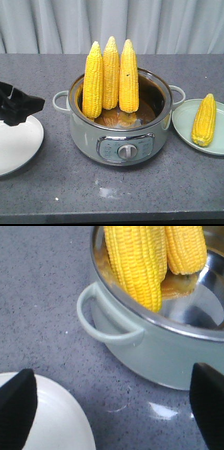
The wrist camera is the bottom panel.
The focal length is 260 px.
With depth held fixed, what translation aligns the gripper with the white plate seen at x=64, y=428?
Left 5.2cm, down 14.5cm
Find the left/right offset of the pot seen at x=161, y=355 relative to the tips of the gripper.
Right 4.6cm
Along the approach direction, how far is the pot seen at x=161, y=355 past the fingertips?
11.3cm
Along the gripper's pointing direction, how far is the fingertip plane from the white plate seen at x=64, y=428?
11.8cm
